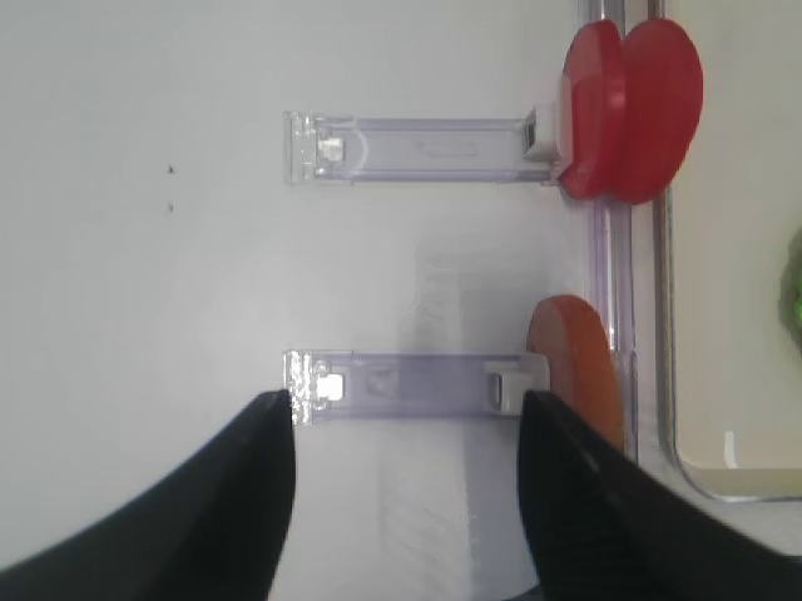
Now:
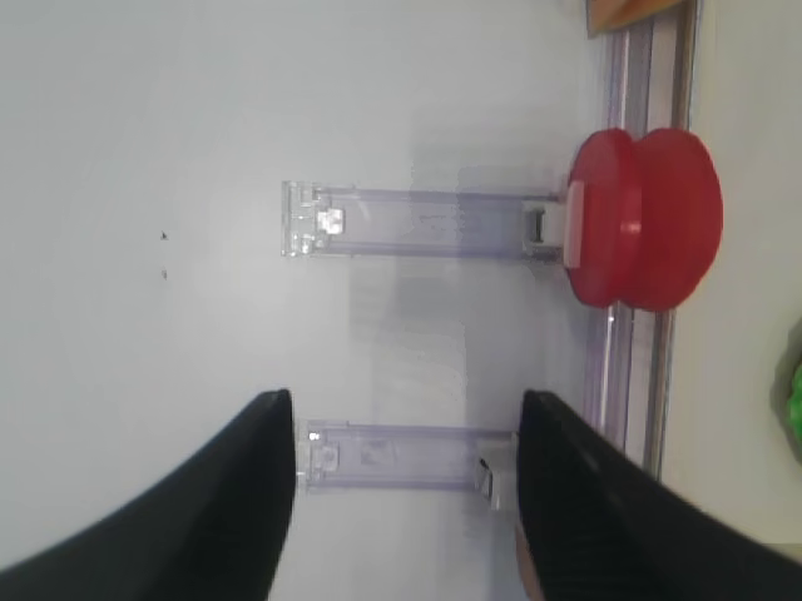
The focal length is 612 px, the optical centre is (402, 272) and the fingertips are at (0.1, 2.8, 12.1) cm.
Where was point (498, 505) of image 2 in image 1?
[507, 406]
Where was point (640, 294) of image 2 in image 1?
[632, 178]
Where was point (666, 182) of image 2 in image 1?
[648, 65]
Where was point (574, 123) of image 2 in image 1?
[557, 43]
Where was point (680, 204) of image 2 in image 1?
[663, 78]
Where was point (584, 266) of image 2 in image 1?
[576, 161]
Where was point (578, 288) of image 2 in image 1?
[571, 187]
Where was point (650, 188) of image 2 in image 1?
[634, 71]
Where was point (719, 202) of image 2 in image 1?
[700, 70]
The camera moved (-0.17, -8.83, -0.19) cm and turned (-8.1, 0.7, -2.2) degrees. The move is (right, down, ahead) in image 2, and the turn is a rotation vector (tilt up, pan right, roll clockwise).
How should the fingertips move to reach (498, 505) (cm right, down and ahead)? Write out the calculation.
Match in image 1: (507, 406)
Lens distortion: small
Without the rotation = (507, 406) rotated by (8.1, -0.7, 2.2) degrees = (494, 321)
Shift in y = 321 - 505 = -184 px
Pixels from centre = 321 - 272 = 49 px
Depth = (focal length * move down - pixels from centre * move ahead) / shift = (612 * (-8.83) - 49 * (-0.19)) / (-184) = (-5403.96 - (-9.31)) / (-184) = -5394.65 / (-184) = 29.3 cm
Right of the camera = (x - centre x) * depth / focal length = (498 - 402) * 29.3 / 612 = 4.6 cm
Down from the camera = (y - centre y) * depth / focal length = (505 - 272) * 29.3 / 612 = 11.2 cm
From the fingertips = (right, down, depth) - fingertips = (4.6, 11.2, 29.3) - (0.1, 2.8, 12.1) = (4.5, 8.4, 17.2) cm
Would the fingertips close on that exact spot? no
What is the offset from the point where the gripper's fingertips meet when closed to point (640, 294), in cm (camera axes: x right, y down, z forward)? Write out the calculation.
Match in image 1: (632, 178)
Lens distortion: small
Without the rotation = (632, 178) rotated by (8.1, -0.7, 2.2) degrees = (636, 97)
Shift in y = 97 - 294 = -197 px
Pixels from centre = 97 - 272 = -175 px
Depth = (focal length * move down - pixels from centre * move ahead) / shift = (612 * (-8.83) - (-175) * (-0.19)) / (-197) = (-5403.96 - 33.25) / (-197) = -5437.21 / (-197) = 27.6 cm
Right of the camera = (x - centre x) * depth / focal length = (640 - 402) * 27.6 / 612 = 10.7 cm
Down from the camera = (y - centre y) * depth / focal length = (294 - 272) * 27.6 / 612 = 1.0 cm
From the fingertips = (right, down, depth) - fingertips = (10.7, 1.0, 27.6) - (0.1, 2.8, 12.1) = (10.6, -1.8, 15.5) cm
Would the fingertips close on that exact spot? no
